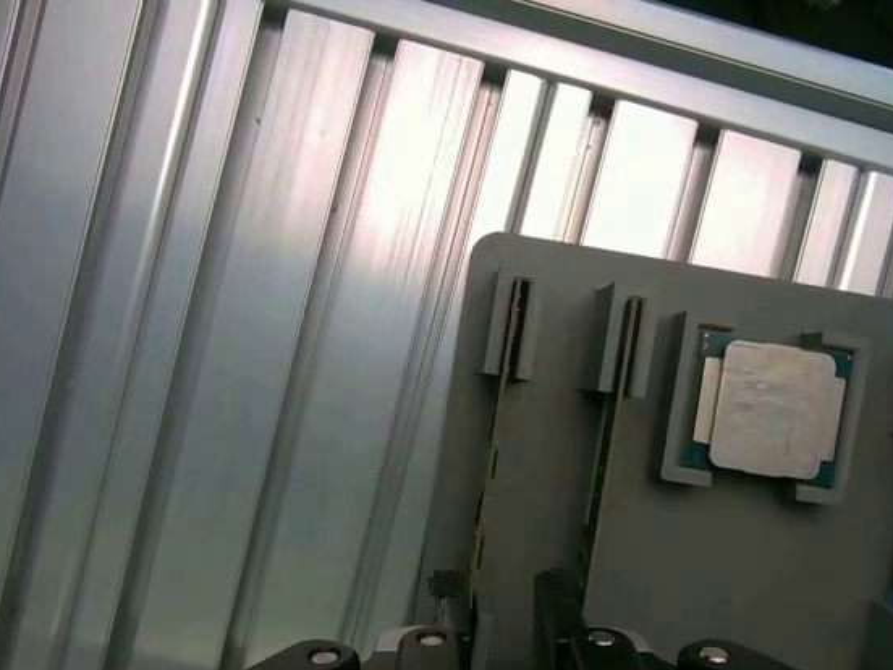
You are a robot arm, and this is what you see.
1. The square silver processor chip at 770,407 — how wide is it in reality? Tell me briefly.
About 4.3 centimetres, judging by the image.
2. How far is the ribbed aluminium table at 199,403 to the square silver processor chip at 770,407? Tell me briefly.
roughly 19.6 centimetres
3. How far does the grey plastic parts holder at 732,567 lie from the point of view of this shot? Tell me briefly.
Around 22.4 centimetres.
